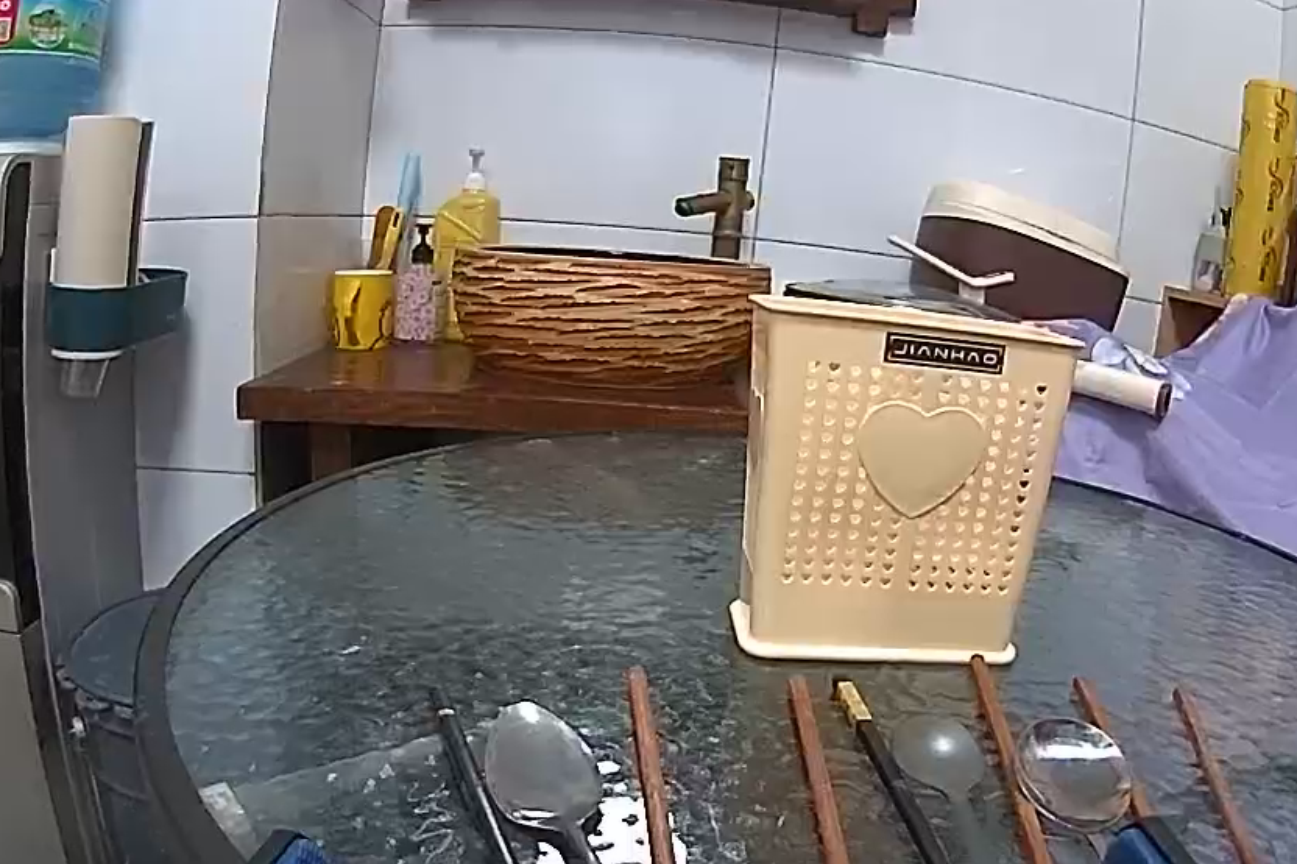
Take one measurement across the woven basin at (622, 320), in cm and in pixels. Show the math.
True span ~ 14.2 cm
Opposite edges: (605, 384), (613, 253)
Span in the image = sqrt((613 - 605)**2 + (384 - 253)**2) = 131 px
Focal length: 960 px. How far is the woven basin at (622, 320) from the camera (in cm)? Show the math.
Depth = focal length * true span / span in the image = 960 * 14.2 / 131 = 104.1 cm
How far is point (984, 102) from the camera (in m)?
1.329
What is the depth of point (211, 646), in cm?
38.0
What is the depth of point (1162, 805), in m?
0.334
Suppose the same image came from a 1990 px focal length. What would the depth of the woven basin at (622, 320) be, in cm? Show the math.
Depth = focal length * true span / span in the image = 1990 * 14.2 / 131 = 215.7 cm
